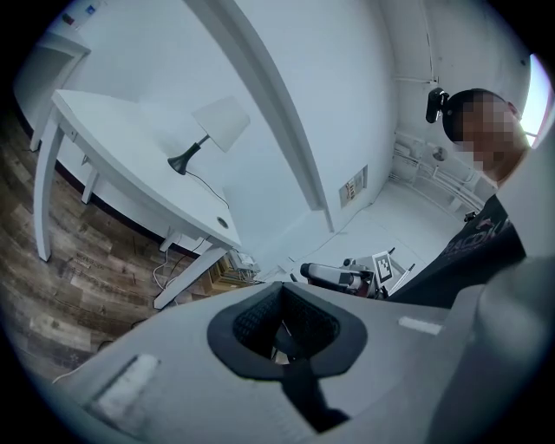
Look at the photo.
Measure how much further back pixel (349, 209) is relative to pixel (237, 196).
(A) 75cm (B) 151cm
(A) 75cm
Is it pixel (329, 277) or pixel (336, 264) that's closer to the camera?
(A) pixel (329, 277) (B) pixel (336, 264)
(A) pixel (329, 277)
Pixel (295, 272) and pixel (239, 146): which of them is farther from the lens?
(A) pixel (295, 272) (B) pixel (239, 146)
(A) pixel (295, 272)
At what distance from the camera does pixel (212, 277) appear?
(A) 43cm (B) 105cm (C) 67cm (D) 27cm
(B) 105cm
